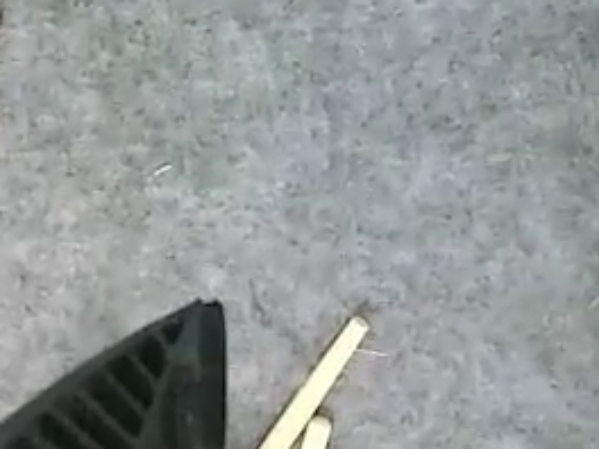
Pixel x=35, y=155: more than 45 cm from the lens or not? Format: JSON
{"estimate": false}

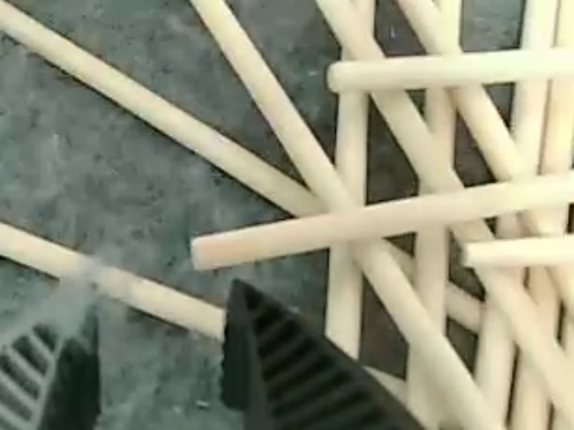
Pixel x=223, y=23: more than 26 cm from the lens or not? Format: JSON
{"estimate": false}

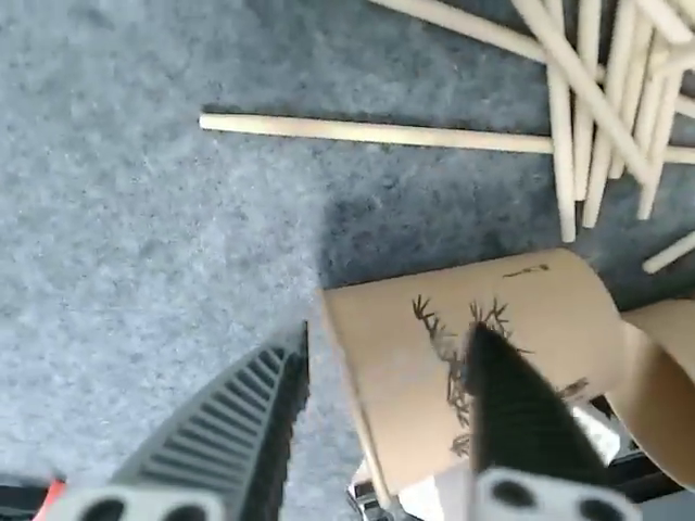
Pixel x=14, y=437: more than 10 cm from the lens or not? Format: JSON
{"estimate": true}

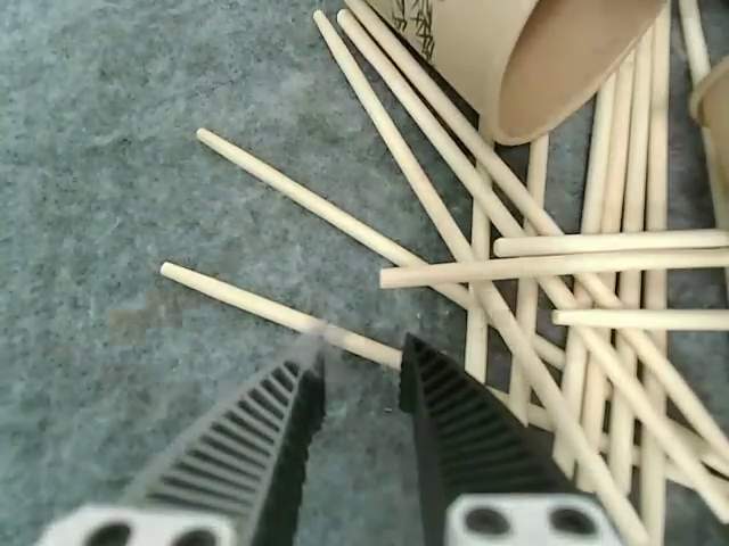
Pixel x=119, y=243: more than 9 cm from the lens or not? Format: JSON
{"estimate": true}

